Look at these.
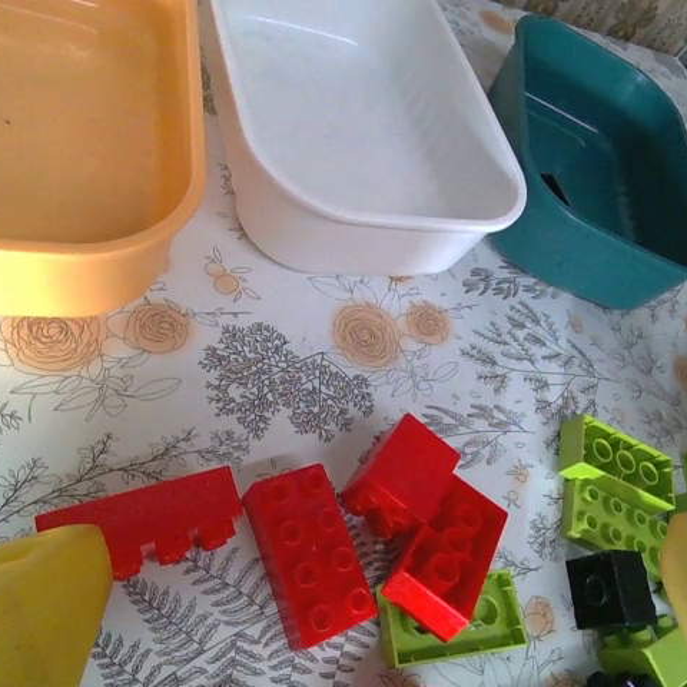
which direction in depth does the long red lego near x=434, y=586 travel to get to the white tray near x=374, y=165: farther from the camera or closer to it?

farther

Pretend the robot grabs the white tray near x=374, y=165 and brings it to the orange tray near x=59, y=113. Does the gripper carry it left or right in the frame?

left

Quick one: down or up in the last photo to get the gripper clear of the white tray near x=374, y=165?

down

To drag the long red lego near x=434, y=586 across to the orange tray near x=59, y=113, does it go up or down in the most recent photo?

up

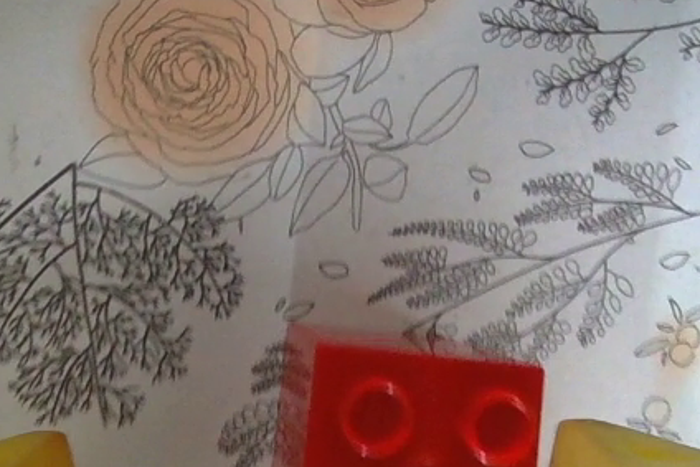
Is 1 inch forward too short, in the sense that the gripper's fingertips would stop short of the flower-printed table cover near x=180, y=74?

yes

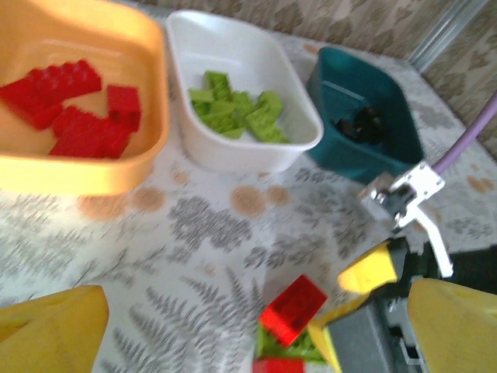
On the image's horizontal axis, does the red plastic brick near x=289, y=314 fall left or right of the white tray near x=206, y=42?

right

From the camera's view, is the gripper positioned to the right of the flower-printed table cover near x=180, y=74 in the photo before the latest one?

yes

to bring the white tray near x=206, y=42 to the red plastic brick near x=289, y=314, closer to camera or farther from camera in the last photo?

closer

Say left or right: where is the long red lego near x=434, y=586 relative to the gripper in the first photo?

right

